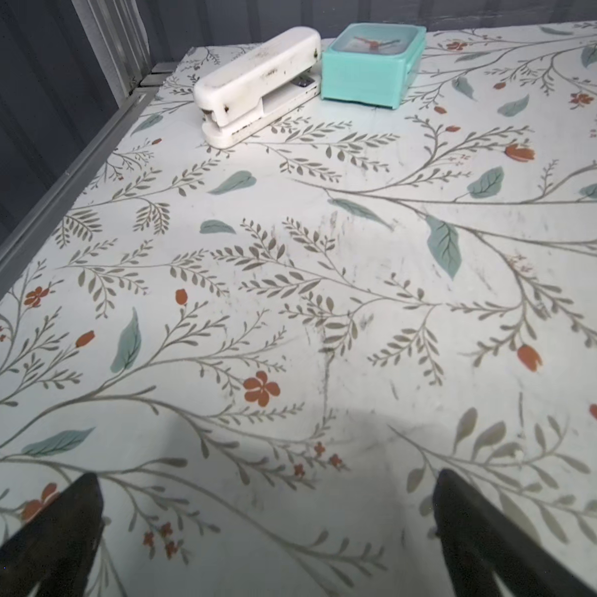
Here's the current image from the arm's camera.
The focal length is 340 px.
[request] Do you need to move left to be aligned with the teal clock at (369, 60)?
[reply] no
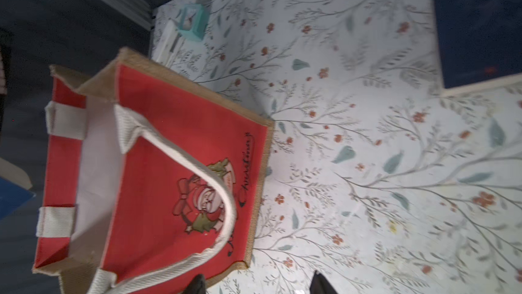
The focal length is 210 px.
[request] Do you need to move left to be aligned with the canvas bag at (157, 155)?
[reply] yes
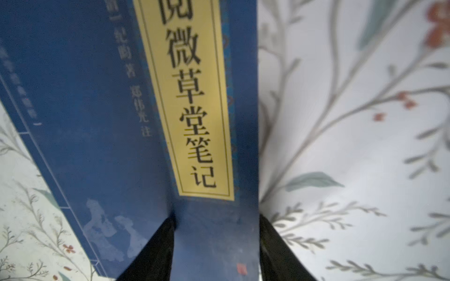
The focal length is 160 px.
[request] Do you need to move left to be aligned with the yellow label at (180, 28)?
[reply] yes
